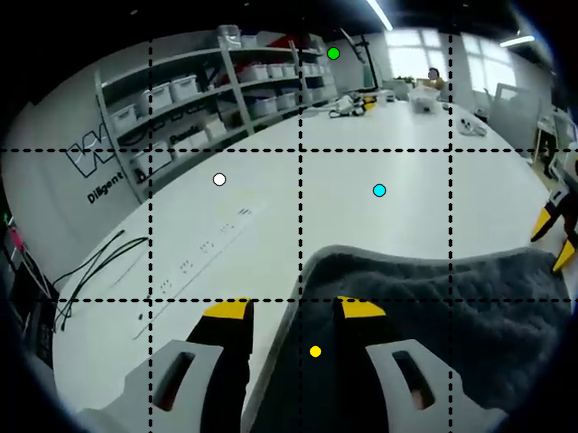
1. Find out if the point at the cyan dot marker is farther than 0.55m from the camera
no
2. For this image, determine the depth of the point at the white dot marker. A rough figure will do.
0.49m
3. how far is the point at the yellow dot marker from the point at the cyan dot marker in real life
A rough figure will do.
0.23m
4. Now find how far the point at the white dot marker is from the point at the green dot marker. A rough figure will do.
5.68m
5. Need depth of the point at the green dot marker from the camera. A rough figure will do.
3.82m
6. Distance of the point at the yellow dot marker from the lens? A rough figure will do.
0.10m
